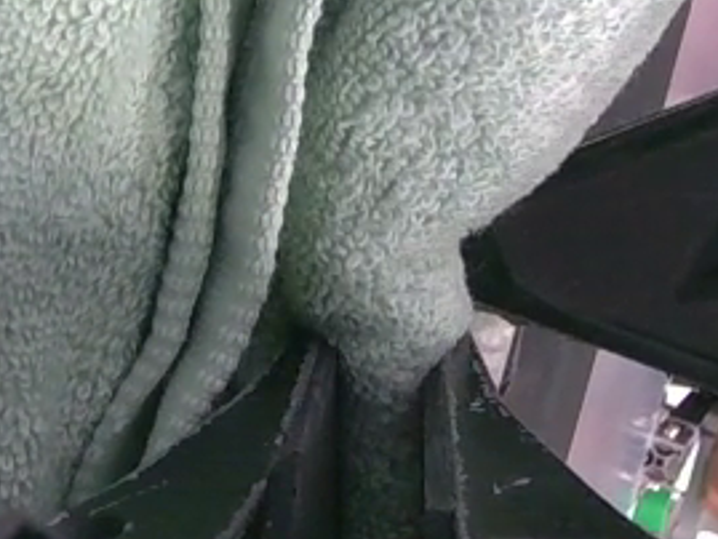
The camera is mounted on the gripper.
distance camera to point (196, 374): 12.6 centimetres
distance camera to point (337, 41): 11.5 centimetres
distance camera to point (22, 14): 9.7 centimetres
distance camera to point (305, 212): 12.0 centimetres
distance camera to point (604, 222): 13.8 centimetres
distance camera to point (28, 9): 9.7 centimetres
